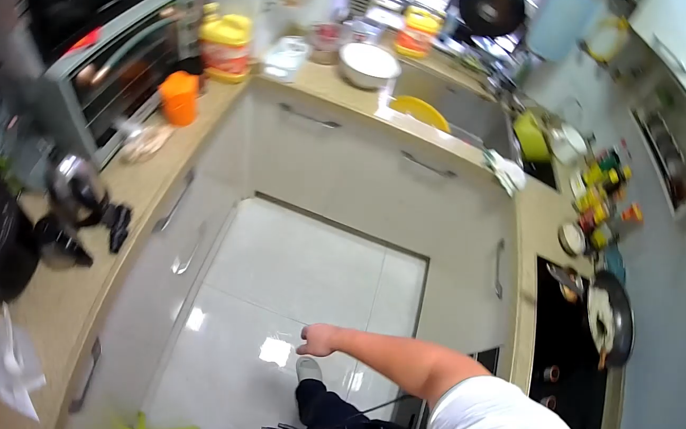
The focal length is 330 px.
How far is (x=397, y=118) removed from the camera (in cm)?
106.7

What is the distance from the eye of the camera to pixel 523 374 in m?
0.684

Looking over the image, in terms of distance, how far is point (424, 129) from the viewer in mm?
1057

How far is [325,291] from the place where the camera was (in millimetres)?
1508

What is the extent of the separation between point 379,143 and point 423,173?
8.26 inches

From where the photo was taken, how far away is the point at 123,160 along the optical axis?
2.193 feet

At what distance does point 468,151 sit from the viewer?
1.030 meters

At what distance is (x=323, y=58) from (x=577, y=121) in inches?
45.83

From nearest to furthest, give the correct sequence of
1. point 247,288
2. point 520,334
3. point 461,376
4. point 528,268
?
point 461,376 < point 520,334 < point 528,268 < point 247,288

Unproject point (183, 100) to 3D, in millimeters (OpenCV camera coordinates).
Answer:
(-407, -289, 722)

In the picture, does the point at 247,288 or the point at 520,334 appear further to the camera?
the point at 247,288

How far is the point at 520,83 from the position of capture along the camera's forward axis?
1.264 metres

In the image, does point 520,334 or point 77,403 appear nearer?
point 77,403

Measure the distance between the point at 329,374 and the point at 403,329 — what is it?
0.409 meters

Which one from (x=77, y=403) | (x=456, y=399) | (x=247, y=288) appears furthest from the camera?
(x=247, y=288)

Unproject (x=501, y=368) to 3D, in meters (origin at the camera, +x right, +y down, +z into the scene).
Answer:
(0.439, 0.427, 0.746)

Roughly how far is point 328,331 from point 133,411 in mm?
935

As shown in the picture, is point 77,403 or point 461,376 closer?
point 461,376

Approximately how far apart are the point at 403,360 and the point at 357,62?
34.79 inches

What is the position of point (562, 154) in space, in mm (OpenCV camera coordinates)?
(961, -243, 1167)

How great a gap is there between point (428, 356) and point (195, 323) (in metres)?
1.228

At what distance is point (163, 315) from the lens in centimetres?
100.3

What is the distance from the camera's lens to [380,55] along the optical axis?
3.342 feet
